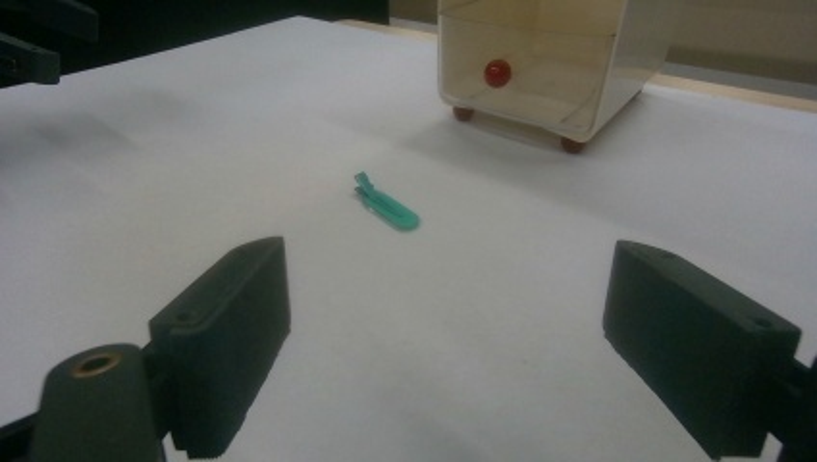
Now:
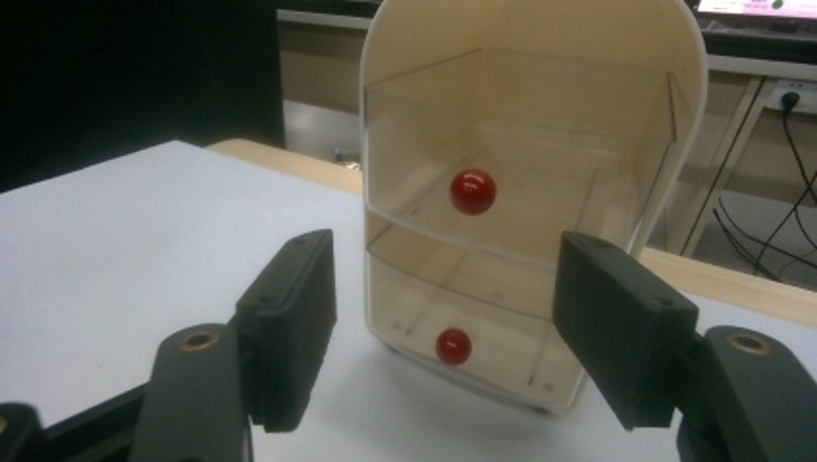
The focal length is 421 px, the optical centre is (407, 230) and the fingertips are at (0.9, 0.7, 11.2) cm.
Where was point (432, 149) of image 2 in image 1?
out of view
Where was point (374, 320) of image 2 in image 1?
[445, 86]
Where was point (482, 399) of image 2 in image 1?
[525, 146]
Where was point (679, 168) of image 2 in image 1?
out of view
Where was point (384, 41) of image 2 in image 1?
out of view
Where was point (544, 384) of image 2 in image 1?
[574, 125]
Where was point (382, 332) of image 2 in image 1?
[450, 94]
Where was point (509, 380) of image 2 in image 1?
[546, 120]
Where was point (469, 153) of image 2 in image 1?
out of view
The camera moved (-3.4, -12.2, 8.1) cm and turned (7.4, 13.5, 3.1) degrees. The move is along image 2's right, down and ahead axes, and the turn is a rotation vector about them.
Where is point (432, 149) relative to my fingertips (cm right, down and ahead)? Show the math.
Match in image 1: out of view, so can't triangulate
Estimated depth: about 26.2 cm
Right of the camera = (x - centre x) * depth / focal length = (432 - 407) * 26.2 / 421 = 1.6 cm
Down from the camera = (y - centre y) * depth / focal length = (149 - 230) * 26.2 / 421 = -5.0 cm
Offset = (right, down, depth) - fingertips = (1.6, -5.0, 26.2) - (0.9, 0.7, 11.2) = (0.7, -5.7, 15.0) cm
Would closing now pinch that exact spot? no
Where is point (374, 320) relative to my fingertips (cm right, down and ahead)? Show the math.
Match in image 1: (445, 86)
Lens distortion: small
With the camera's turn undone = (445, 86) rotated by (-7.4, -13.5, -3.1) degrees = (339, 145)
Shift in y = 145 - 320 = -175 px
Pixels from centre = 145 - 230 = -85 px
Depth = (focal length * move down - pixels from centre * move ahead) / shift = (421 * (-12.2) - (-85) * 8.1) / (-175) = (-5136.2 - (-688.5)) / (-175) = -4447.7 / (-175) = 25.4 cm
Right of the camera = (x - centre x) * depth / focal length = (374 - 407) * 25.4 / 421 = -2.0 cm
Down from the camera = (y - centre y) * depth / focal length = (320 - 230) * 25.4 / 421 = 5.4 cm
Offset = (right, down, depth) - fingertips = (-2.0, 5.4, 25.4) - (0.9, 0.7, 11.2) = (-2.9, 4.7, 14.2) cm
Would closing now pinch that exact spot? no
